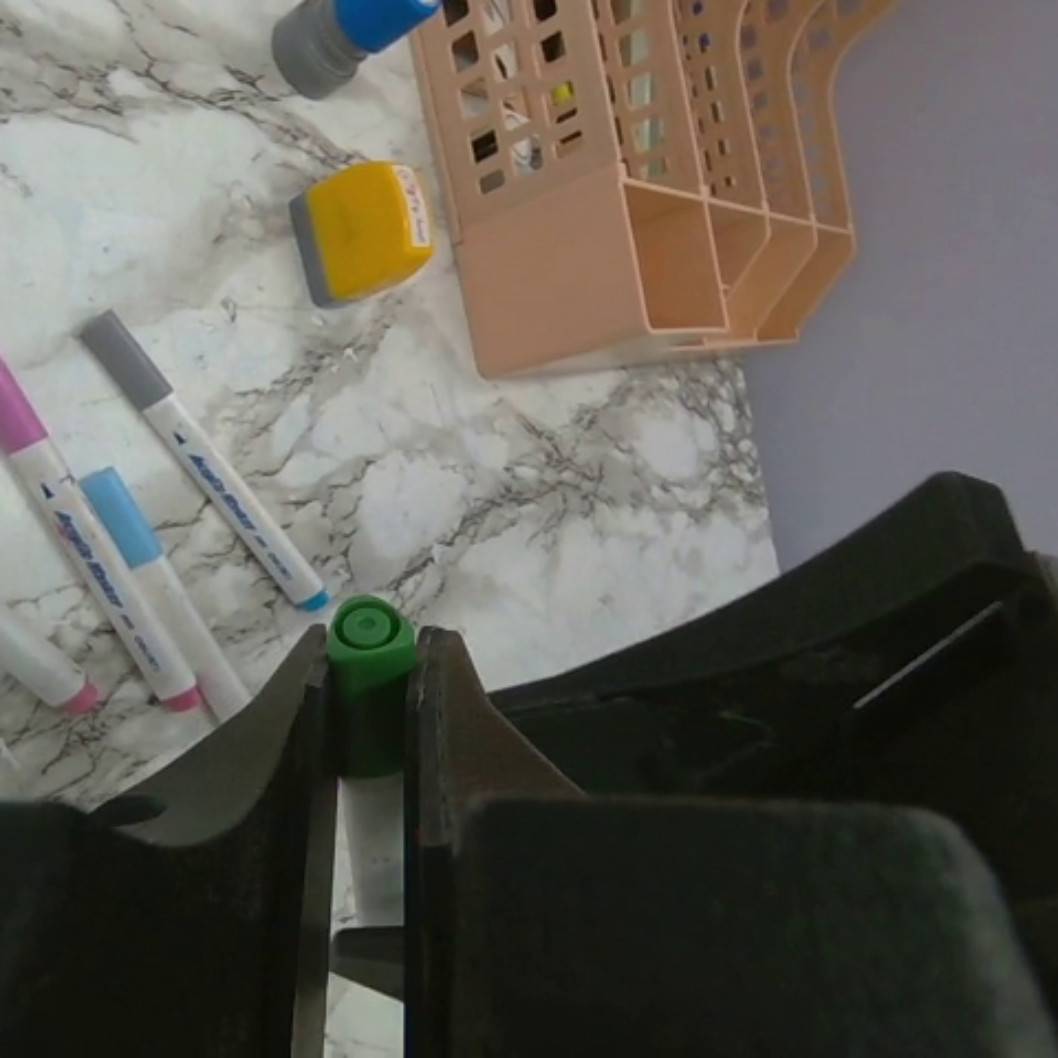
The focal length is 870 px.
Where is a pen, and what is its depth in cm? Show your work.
Pixel: (109, 340)
Opposite edges: (92, 319), (320, 608)
Apparent size = sqrt((320 - 92)^2 + (608 - 319)^2) = 368 px
Actual size ≈ 12.2 cm
Distance from the camera = focal length * actual size / apparent size = 870 * 12.2 / 368 = 28.8 cm
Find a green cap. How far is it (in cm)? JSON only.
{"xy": [373, 649], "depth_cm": 11.9}
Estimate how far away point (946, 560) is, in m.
0.130
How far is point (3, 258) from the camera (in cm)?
24.9
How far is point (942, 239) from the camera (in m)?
0.567
